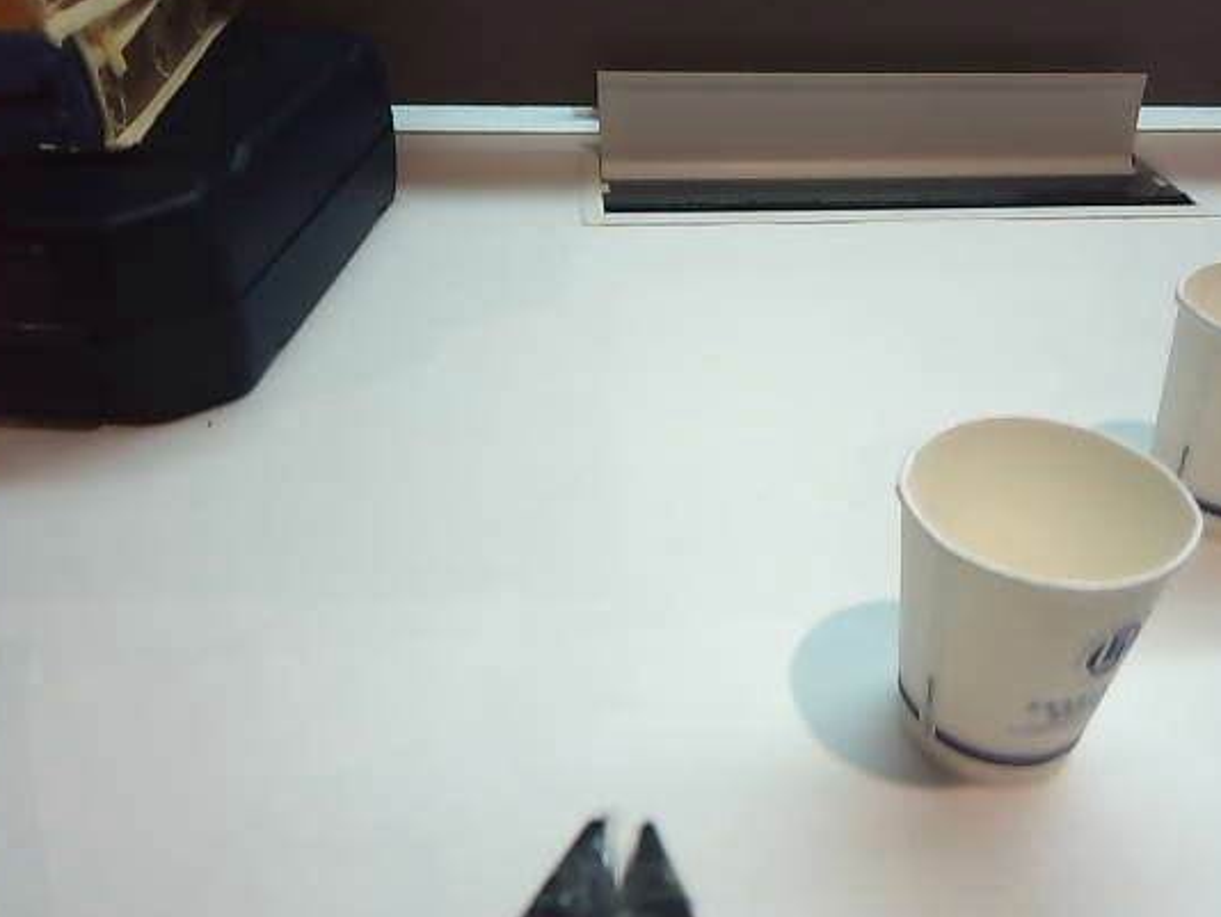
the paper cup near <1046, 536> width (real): 6.5 cm.
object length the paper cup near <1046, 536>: 9.9 cm.
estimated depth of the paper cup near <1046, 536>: 30.7 cm.
